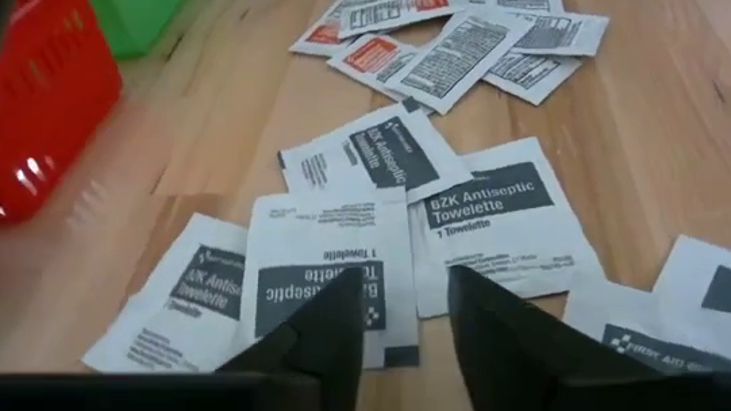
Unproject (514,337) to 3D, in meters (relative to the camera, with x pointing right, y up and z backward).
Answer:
(0.024, -0.021, -0.069)

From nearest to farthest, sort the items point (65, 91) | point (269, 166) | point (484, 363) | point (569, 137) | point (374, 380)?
point (484, 363)
point (374, 380)
point (569, 137)
point (269, 166)
point (65, 91)

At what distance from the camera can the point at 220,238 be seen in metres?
0.147

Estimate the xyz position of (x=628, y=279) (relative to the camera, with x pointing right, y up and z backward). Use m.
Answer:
(0.067, -0.019, -0.110)

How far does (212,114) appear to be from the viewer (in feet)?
0.649

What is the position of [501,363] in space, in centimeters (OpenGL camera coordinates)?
(2.3, -2.7, -7.4)

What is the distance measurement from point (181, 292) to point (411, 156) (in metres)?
0.086

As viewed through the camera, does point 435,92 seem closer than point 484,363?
No

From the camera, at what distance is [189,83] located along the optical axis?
0.220 metres

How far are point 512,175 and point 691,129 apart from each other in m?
0.058

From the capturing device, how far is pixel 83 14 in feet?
0.638

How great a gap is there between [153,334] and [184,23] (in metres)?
0.210

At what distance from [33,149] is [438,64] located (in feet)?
0.542

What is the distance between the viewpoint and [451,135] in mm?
158

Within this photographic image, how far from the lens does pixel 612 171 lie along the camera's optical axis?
133mm

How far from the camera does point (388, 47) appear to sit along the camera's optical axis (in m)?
0.198

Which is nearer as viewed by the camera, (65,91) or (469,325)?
(469,325)

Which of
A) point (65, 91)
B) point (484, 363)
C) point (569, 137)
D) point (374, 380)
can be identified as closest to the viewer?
point (484, 363)

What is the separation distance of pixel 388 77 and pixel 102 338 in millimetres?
140

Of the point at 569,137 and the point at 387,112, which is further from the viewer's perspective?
the point at 387,112

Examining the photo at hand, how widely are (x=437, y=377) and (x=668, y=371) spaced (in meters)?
0.050

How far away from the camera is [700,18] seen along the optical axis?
0.170 metres

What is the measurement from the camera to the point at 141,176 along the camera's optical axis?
179 millimetres
